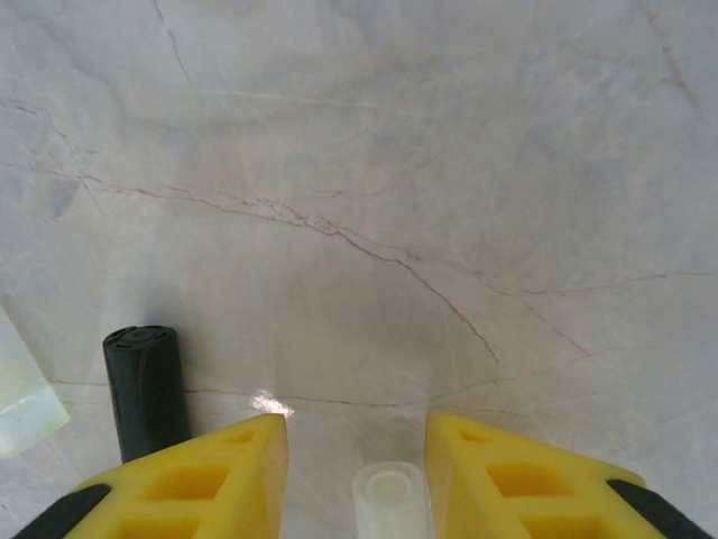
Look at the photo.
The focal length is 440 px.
Depth to the spot at pixel 135,412, please.
Answer: Around 3.8 inches.
How far off is the spot at pixel 441,181 from the spot at pixel 609,118?
Answer: Around 1.2 inches.
Based on this photo, what's the distance between the spot at pixel 135,412 and the spot at pixel 472,152?
Answer: Around 3.5 inches.
What's the camera's distance to the spot at pixel 396,207?
Answer: Around 3.3 inches.
Quick one: depth of the spot at pixel 611,328?
Answer: Around 3.3 inches.
In this image, is the spot at pixel 609,118 over 1 inch away from the camera?
Answer: Yes.
Checking: how far is the spot at pixel 472,152 from my camera right now?
Answer: Around 3.1 inches.
